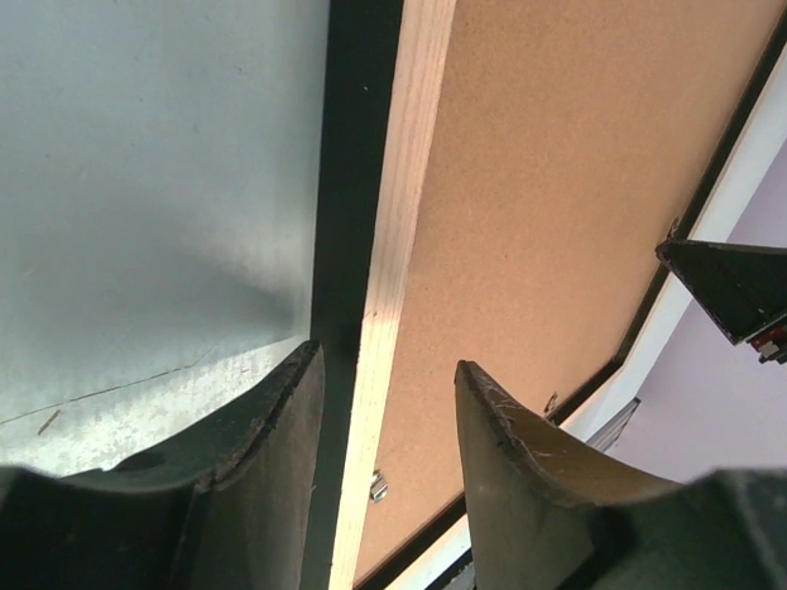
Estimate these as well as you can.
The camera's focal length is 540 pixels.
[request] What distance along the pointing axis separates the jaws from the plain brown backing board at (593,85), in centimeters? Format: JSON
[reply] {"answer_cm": 11.2}
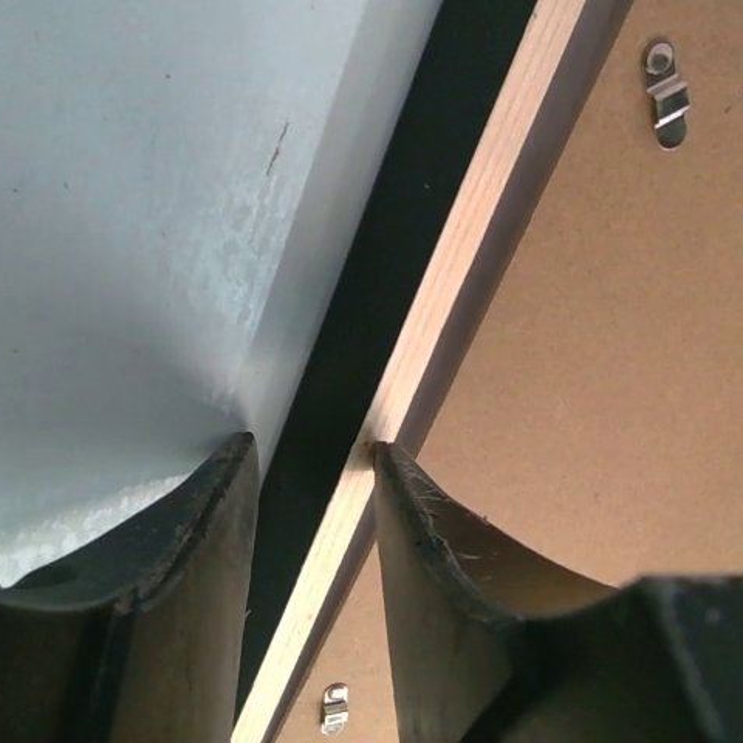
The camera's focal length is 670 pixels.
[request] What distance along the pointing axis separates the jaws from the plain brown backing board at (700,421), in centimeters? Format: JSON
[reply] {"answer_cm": 3.8}
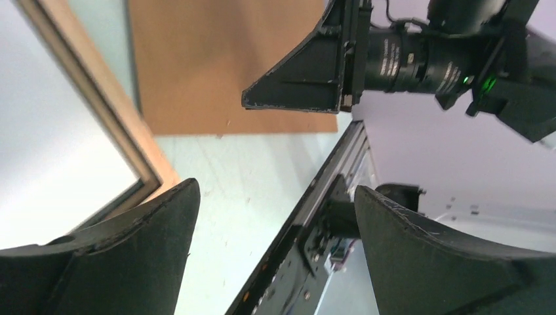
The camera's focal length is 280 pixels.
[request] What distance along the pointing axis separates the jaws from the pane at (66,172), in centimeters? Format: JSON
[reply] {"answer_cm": 2.9}
